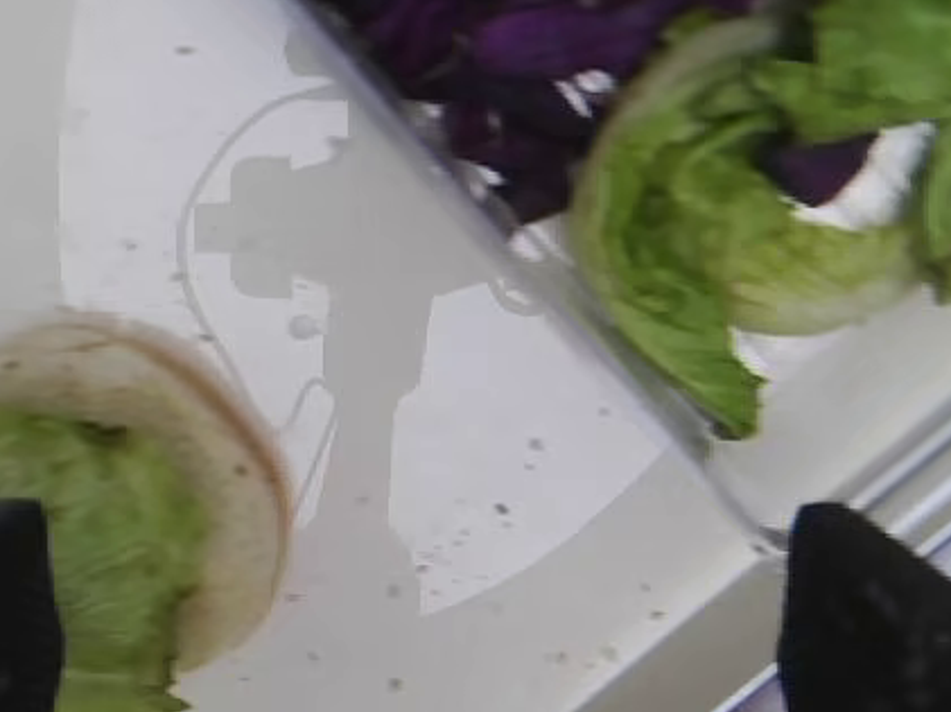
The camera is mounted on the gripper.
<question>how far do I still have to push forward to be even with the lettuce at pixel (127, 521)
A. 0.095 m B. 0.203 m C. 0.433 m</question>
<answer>A</answer>
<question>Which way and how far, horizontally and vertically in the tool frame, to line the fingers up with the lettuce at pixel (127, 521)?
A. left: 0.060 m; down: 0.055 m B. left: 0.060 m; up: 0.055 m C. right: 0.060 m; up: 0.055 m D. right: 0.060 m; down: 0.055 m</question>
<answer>A</answer>
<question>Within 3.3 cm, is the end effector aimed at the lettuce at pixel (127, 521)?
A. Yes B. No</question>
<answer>B</answer>
